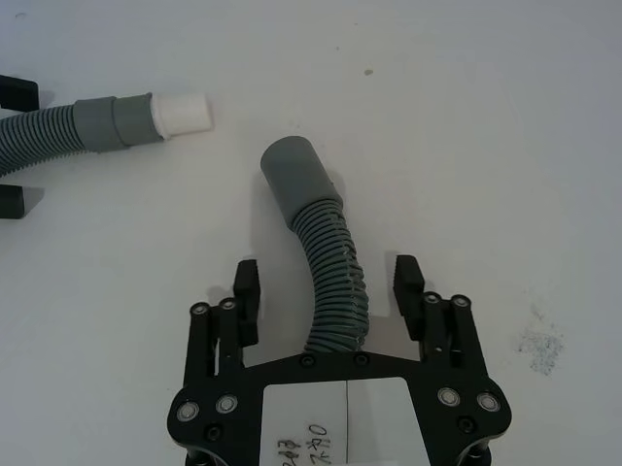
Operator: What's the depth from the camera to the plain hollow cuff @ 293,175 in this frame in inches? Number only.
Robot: 6.6
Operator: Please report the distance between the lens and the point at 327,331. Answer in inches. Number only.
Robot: 6.1
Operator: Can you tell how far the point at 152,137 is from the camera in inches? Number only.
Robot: 7.7
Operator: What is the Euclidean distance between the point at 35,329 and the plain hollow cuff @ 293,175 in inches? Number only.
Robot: 5.2
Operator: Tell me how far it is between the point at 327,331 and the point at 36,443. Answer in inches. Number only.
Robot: 4.8
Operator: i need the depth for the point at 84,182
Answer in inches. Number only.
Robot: 7.7
